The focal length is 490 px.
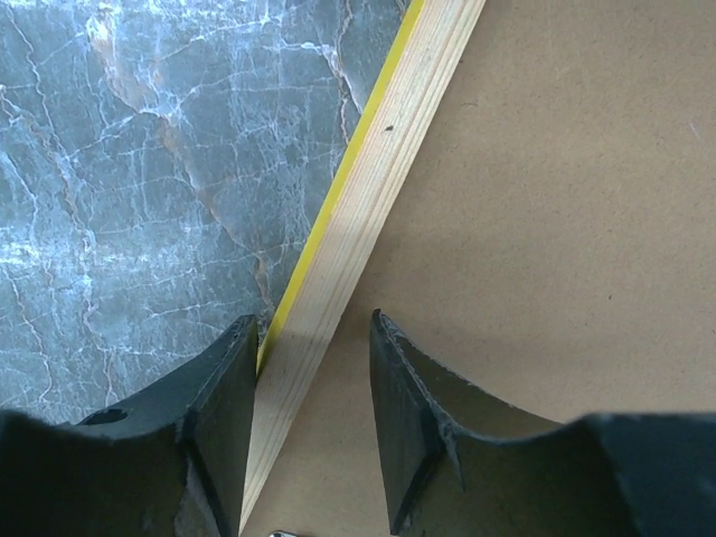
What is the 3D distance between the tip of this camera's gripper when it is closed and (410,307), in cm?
3.1

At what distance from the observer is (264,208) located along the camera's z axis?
0.149 m

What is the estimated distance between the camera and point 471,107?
145 mm

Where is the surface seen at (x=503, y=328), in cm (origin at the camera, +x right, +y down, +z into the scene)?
(4.7, 2.0, 16.3)

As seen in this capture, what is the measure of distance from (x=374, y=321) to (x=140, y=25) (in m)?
0.107

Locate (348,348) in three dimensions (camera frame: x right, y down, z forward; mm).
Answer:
(-3, 26, 155)

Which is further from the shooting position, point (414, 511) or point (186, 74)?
point (186, 74)

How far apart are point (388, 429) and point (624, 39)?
0.436ft

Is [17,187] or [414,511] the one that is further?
[17,187]

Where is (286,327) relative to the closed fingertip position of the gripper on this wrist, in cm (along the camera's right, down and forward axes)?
(-0.8, 0.0, -0.4)

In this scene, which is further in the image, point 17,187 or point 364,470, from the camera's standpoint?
point 364,470

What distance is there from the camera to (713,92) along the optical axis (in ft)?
0.518

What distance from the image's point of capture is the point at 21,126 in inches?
5.16

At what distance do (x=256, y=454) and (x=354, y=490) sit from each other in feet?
0.130

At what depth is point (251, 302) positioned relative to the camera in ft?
0.509

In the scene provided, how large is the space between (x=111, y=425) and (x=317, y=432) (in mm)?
104

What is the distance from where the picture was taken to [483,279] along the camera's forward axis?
0.158 m

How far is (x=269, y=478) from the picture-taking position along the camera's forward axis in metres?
0.162

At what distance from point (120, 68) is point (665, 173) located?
6.68 inches

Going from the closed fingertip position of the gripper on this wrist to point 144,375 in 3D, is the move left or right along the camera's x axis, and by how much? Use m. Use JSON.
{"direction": "left", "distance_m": 0.056}

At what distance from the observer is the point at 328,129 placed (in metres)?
0.148

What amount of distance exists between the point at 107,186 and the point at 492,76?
0.118m

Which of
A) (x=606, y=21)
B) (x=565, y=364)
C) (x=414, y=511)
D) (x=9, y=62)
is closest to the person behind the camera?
(x=414, y=511)

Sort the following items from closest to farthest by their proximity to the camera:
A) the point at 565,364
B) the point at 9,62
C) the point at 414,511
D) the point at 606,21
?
the point at 414,511
the point at 9,62
the point at 606,21
the point at 565,364

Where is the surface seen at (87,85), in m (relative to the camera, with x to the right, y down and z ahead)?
(-0.078, -0.053, 0.132)

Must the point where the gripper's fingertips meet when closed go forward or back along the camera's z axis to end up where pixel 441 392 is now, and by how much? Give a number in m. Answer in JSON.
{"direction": "back", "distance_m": 0.062}

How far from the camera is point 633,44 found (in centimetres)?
15.0
